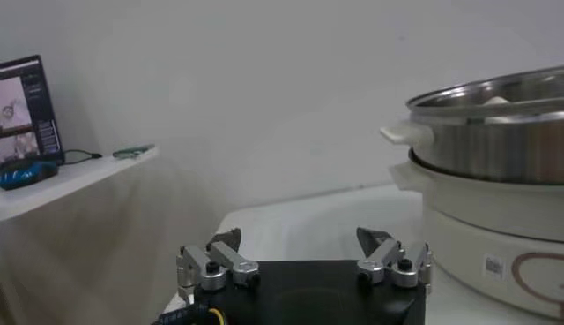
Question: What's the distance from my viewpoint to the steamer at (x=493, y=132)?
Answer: 26.0 cm, roughly.

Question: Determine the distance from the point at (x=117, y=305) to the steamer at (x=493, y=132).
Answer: It comes to 104.4 cm.

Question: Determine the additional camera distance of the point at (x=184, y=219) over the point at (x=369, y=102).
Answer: About 11.9 cm further away.

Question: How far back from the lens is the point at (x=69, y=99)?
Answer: 73.4 cm, roughly.

